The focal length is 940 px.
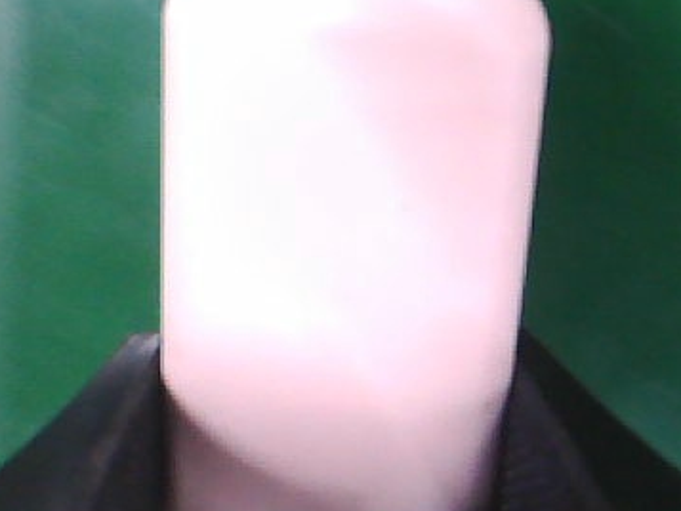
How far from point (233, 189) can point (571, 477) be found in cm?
4.2

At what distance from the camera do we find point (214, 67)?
9.5 centimetres

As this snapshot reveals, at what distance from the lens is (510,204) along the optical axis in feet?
0.333

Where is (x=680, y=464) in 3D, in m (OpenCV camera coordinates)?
(0.081, 0.049, 0.234)

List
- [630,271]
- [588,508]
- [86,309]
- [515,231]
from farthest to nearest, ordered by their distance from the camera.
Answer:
[86,309] > [630,271] > [515,231] > [588,508]

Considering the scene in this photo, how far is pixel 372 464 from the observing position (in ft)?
0.288

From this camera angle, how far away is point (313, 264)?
0.096 meters

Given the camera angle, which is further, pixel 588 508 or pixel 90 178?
pixel 90 178

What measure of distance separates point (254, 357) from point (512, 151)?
0.034 meters

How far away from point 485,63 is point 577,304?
0.138 meters

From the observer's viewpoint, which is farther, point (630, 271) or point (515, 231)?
point (630, 271)

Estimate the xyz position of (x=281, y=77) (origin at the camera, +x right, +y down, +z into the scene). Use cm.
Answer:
(-0.6, -1.7, 9.1)

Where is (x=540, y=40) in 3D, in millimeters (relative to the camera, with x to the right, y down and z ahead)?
(22, -23, 101)

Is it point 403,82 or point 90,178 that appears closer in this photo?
point 403,82

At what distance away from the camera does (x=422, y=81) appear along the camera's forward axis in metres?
0.092

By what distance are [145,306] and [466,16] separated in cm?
16.2

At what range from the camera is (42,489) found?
85 mm

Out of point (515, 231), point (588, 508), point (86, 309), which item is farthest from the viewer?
point (86, 309)

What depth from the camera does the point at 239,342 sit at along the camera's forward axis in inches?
3.90

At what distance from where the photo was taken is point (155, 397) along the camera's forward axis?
107mm

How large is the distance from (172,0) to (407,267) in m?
0.039

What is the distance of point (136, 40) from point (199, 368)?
13.0cm

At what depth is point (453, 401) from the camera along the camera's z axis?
101mm
